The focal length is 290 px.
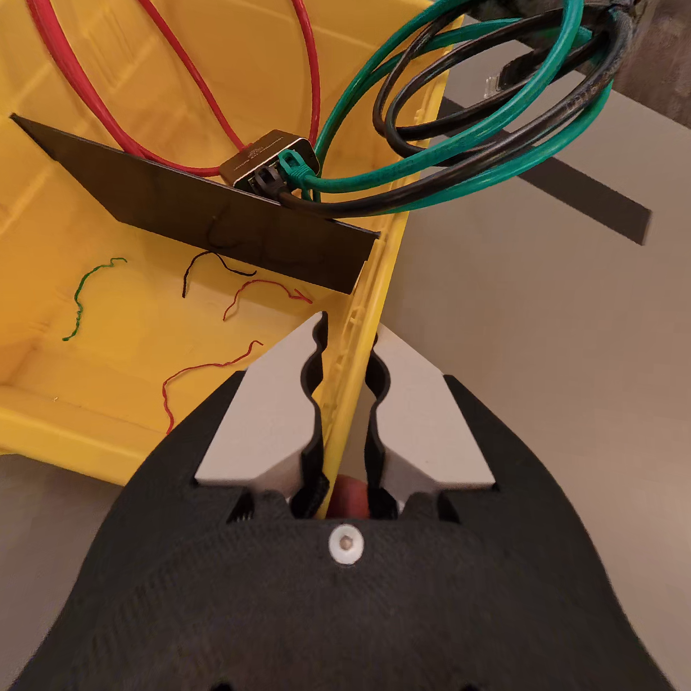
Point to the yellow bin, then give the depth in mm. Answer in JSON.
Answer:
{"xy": [112, 403], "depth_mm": 181}

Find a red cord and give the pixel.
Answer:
(314, 75)

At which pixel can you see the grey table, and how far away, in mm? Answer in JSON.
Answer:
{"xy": [542, 337], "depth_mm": 232}

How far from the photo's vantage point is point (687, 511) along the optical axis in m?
0.204

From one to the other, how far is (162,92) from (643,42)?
279.2 centimetres

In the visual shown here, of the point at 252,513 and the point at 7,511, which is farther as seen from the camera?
the point at 7,511

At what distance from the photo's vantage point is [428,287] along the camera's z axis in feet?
0.765

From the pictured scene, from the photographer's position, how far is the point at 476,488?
6.3cm

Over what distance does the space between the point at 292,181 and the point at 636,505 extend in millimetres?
308

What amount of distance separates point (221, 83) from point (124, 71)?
6.6 centimetres

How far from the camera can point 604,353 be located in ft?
0.766

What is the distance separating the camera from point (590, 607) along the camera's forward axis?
0.046 meters

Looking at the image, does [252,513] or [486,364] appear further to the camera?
[486,364]

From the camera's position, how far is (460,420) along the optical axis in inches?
3.08

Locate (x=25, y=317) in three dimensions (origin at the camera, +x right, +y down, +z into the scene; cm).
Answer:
(-19.3, -1.7, 17.5)

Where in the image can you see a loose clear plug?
[493, 84]

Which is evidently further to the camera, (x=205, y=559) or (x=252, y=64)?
(x=252, y=64)

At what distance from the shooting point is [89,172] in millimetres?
166

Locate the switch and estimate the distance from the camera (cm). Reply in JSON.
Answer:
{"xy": [269, 161], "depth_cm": 15.9}

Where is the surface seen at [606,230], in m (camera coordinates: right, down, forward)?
(0.243, -0.107, 0.271)

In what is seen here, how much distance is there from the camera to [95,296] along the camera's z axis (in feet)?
0.644

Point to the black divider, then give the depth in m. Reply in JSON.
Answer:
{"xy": [209, 216], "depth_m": 0.171}
